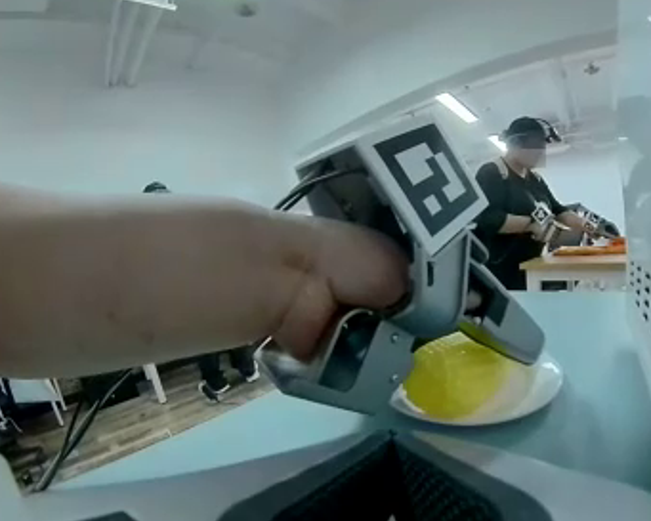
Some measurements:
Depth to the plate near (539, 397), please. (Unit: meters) 0.159m.
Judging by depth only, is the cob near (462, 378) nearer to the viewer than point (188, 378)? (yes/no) Yes.
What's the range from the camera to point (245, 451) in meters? 0.198m.
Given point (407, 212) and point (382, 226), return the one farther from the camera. Point (382, 226).
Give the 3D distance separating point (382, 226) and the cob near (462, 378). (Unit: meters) 0.124m.
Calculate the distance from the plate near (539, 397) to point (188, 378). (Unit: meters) 2.775m.
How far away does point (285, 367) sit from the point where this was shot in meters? 0.145m.
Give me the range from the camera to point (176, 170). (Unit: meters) 2.741m.
